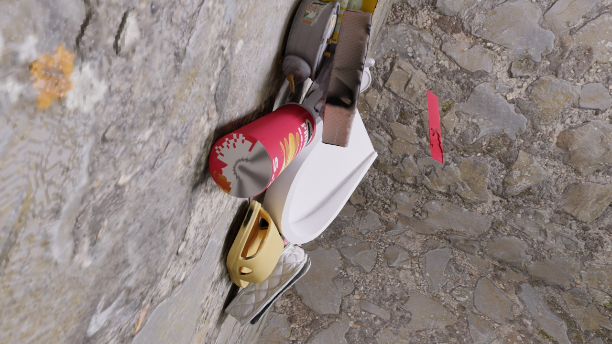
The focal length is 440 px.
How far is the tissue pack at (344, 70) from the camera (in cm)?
61.8
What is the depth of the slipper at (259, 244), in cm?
76.9
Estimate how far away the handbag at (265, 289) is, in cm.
93.7
